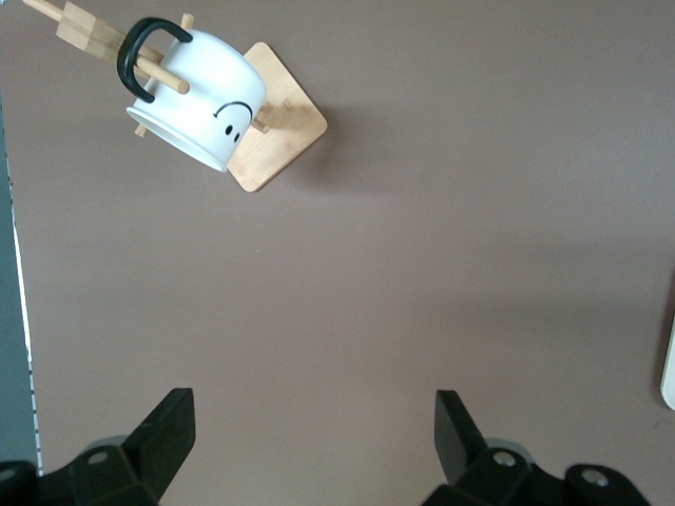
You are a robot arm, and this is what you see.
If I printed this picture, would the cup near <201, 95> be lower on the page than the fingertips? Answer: no
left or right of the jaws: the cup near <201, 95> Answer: left
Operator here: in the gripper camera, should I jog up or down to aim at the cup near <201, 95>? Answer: up
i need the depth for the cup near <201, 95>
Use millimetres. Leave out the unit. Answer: 326
